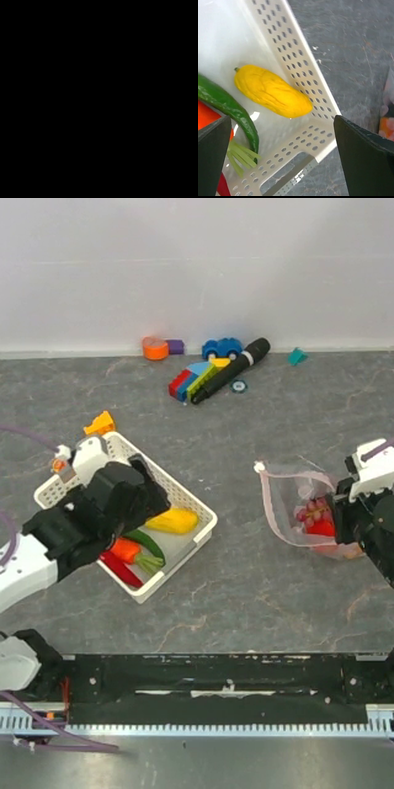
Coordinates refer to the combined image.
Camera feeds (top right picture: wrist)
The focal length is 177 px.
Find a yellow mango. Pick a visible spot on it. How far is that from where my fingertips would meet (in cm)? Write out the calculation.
Where the fingertips would meet: at (282, 120), depth ≈ 14.9 cm
Yellow mango: at (272, 92), depth ≈ 23.8 cm
Forward = object depth - fingertip depth = 23.8 - 14.9 = 8.9 cm
Right of the fingertips ≈ -1.5 cm
Down from the fingertips ≈ -2.7 cm
Distance = √(forward² + right² + down²) = √(8.9² + (-1.5)² + (-2.7)²) = 9.4 cm
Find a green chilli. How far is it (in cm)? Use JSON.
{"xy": [219, 100], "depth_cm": 22.5}
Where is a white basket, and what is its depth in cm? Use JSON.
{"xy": [301, 69], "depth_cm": 24.7}
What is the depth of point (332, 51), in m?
0.334
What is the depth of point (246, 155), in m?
0.235
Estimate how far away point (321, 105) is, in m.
0.260
